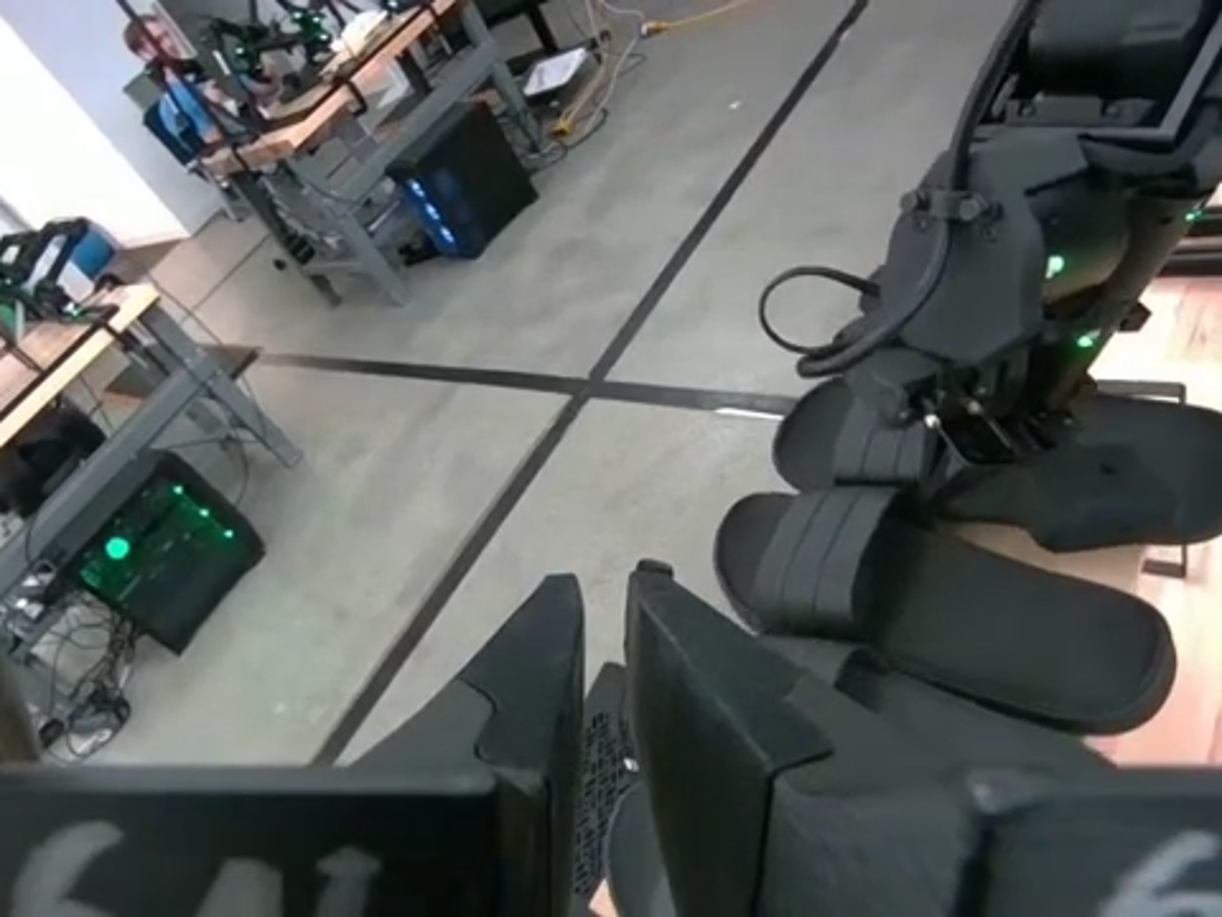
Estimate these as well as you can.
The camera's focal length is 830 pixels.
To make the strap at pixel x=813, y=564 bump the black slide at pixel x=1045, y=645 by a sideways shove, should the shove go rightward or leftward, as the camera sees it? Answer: rightward
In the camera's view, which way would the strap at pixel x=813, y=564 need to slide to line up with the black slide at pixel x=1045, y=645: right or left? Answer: right
